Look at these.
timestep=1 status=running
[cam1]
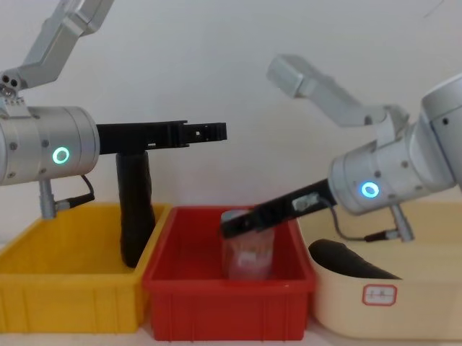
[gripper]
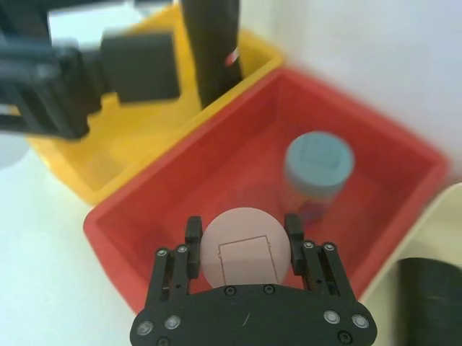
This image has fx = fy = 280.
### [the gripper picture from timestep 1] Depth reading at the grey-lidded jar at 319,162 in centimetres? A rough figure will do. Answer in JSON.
{"estimate_cm": 21}

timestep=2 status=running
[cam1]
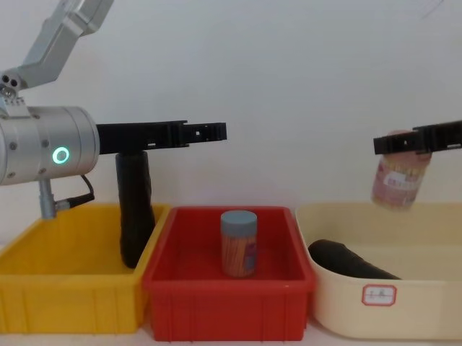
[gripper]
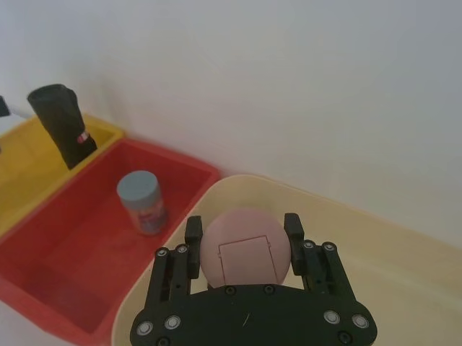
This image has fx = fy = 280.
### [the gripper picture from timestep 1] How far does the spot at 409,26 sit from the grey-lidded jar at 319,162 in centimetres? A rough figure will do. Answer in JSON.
{"estimate_cm": 12}

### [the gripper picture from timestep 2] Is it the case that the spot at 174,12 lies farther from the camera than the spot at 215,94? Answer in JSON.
{"estimate": false}

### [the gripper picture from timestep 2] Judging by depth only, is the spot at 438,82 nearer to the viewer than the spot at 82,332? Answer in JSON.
{"estimate": true}

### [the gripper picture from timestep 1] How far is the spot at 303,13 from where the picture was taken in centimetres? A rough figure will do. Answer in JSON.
{"estimate_cm": 26}

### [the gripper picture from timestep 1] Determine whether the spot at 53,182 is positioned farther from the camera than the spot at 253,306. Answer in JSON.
{"estimate": true}

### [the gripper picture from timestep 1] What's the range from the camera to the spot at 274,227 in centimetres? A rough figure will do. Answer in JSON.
{"estimate_cm": 15}

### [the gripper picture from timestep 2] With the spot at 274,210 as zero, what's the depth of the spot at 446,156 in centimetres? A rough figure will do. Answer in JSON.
{"estimate_cm": -14}

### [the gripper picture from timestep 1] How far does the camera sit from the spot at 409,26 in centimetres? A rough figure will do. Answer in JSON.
{"estimate_cm": 21}

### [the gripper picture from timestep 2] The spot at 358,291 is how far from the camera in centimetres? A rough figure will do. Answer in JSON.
{"estimate_cm": 33}

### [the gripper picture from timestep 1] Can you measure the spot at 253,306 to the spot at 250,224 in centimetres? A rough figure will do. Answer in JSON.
{"estimate_cm": 5}

